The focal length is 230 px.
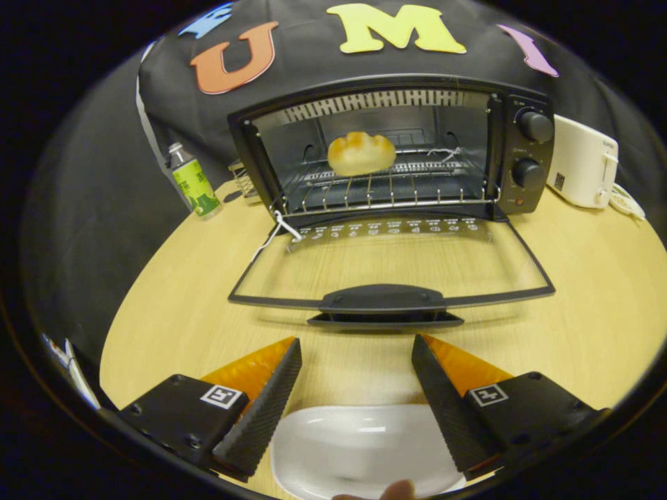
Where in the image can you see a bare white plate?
(357, 448)

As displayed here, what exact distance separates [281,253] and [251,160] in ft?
0.423

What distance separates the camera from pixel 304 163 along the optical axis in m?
0.322

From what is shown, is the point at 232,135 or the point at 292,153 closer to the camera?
the point at 232,135

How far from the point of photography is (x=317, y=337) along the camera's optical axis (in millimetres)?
173

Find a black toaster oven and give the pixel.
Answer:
[392, 150]

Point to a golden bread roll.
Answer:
(361, 152)

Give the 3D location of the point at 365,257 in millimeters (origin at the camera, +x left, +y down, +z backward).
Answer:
(-33, 9, -235)

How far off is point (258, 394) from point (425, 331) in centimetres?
13.0

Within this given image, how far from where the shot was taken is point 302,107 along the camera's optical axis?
16.9cm

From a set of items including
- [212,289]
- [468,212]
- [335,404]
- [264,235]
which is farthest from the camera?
[264,235]

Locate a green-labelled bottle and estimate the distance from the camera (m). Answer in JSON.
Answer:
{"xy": [192, 182], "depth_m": 0.367}

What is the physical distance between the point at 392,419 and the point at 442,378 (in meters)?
0.058

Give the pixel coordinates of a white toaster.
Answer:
[584, 169]

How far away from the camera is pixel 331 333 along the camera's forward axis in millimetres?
173

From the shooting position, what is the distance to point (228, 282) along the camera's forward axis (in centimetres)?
25.6

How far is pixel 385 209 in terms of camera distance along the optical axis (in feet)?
0.824

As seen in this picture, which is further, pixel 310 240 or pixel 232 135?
pixel 310 240

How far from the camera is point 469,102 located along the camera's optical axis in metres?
0.134

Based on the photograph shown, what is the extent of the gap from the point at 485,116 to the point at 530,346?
0.233m

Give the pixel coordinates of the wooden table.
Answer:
[573,306]

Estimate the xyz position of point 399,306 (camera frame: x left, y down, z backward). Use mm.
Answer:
(-40, 40, -131)

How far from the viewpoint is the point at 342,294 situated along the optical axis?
15.0 centimetres
